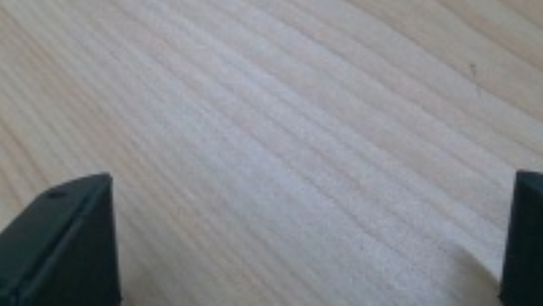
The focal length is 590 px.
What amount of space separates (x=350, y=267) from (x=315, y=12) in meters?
0.065

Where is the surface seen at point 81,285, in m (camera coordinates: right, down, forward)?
(-0.025, 0.017, 0.075)

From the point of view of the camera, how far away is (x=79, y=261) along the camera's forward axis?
75 millimetres

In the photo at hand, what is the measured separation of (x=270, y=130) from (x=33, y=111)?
0.051 metres

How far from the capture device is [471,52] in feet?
0.447

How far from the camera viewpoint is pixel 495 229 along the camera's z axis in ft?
0.369

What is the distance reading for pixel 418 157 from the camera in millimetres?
121

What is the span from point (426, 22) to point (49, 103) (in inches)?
3.47

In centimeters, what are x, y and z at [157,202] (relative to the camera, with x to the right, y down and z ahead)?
(-2.2, 1.0, 11.3)

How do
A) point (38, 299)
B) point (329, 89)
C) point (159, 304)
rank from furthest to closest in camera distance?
point (329, 89) → point (159, 304) → point (38, 299)

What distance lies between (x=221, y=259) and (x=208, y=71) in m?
0.045

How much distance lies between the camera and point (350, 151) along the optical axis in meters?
0.121

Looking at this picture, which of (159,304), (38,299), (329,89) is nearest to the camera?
(38,299)

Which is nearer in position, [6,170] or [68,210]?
[68,210]

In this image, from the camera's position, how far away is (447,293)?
10.5 centimetres

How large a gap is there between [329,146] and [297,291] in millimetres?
32

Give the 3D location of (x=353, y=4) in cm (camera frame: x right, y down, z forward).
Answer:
(2.0, -3.6, 14.3)

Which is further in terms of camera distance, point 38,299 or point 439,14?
point 439,14

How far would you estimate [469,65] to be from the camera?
0.439 feet

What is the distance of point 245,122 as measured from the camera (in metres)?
0.124

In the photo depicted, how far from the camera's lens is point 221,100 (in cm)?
12.7

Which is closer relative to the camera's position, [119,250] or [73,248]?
[73,248]
